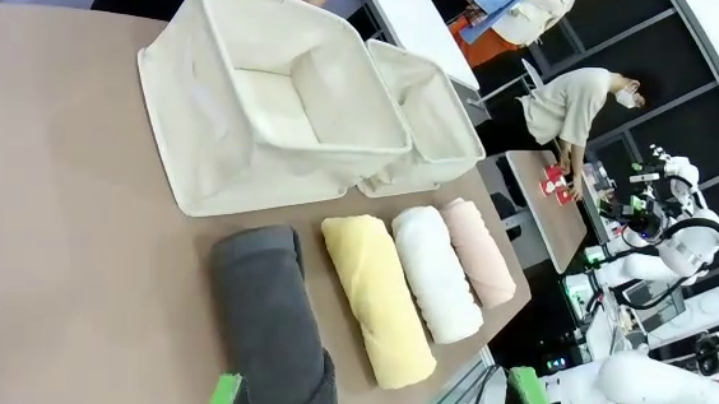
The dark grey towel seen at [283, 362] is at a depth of 0.386 m.
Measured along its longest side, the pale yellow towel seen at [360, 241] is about 0.212 m.
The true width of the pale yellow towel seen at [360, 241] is 0.072 m.
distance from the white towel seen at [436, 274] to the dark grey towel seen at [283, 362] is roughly 0.332 m
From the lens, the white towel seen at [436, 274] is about 0.664 m away.
